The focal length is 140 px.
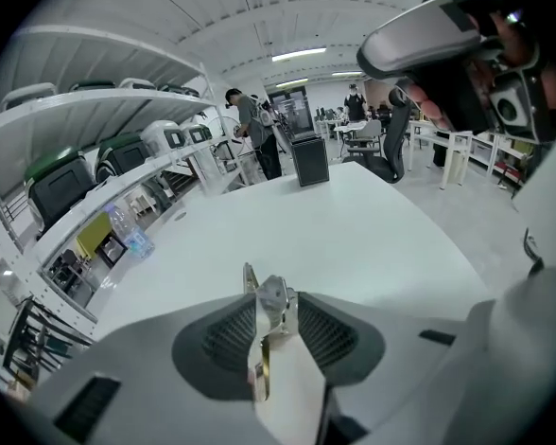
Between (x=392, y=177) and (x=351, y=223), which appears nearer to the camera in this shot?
(x=351, y=223)

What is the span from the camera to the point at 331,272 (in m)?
0.179

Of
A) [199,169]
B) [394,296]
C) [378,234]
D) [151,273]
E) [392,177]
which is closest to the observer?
[394,296]

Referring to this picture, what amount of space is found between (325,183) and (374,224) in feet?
0.661

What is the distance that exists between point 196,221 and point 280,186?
0.296 metres

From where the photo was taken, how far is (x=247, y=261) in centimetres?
23.6

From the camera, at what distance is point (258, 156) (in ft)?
5.604

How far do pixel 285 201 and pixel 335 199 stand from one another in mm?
123

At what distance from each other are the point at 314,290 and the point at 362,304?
6.0 centimetres

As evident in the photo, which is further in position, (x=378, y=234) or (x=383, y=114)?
(x=383, y=114)

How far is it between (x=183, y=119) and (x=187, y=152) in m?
1.035

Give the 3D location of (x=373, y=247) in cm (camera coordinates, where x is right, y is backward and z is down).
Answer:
(13.9, -18.6, 3.6)

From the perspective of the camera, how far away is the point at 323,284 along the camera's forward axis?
0.551 feet

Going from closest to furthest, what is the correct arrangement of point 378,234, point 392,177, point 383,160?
point 378,234
point 392,177
point 383,160

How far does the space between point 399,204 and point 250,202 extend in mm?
374

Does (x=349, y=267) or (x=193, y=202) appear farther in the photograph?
(x=193, y=202)

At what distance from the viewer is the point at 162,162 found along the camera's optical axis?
0.602m

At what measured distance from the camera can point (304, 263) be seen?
20.2 centimetres

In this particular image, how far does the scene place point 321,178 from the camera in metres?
0.384

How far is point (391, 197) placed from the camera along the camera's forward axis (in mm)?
259

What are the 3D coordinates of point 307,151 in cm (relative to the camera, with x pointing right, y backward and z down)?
(7.5, -33.9, -18.1)

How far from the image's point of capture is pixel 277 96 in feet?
15.635

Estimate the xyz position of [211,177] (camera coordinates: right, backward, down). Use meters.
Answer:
(-0.920, -1.836, -0.626)
